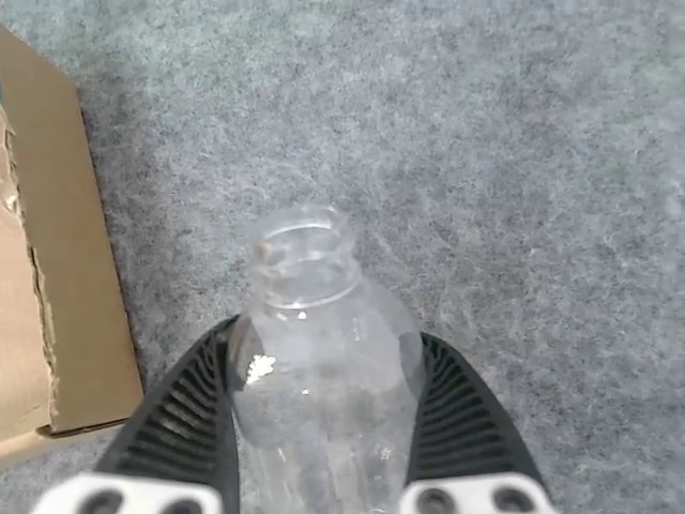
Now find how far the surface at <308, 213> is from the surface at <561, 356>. around 113 millimetres
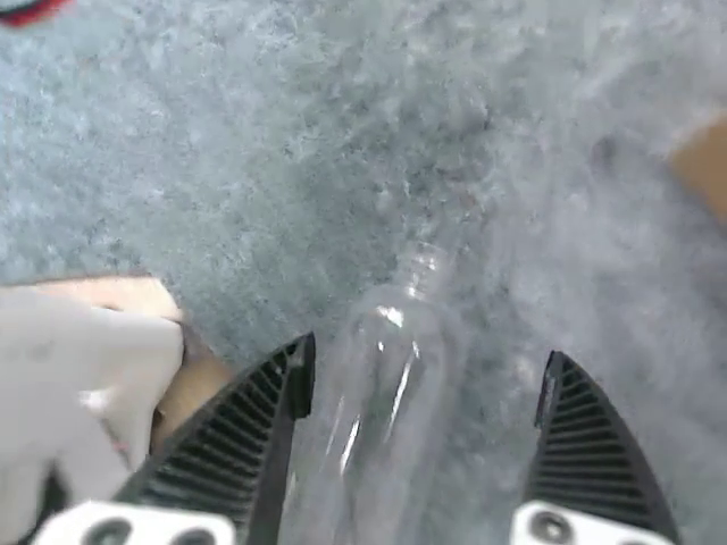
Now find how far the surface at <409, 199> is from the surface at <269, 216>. around 61 millimetres
